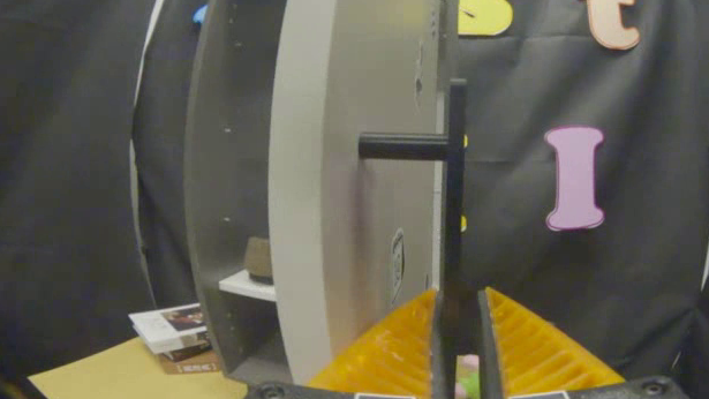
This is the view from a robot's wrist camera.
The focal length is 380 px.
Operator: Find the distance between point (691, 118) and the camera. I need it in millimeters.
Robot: Roughly 733 millimeters.
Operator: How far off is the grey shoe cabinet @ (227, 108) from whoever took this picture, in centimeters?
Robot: Roughly 60.1 centimeters.
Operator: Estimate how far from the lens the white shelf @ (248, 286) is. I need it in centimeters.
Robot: Roughly 58.4 centimeters.
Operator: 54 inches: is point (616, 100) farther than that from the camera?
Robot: No.
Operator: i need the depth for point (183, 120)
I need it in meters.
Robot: Roughly 1.108 meters.
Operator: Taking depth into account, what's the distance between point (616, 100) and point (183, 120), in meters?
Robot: Roughly 1.301 meters.
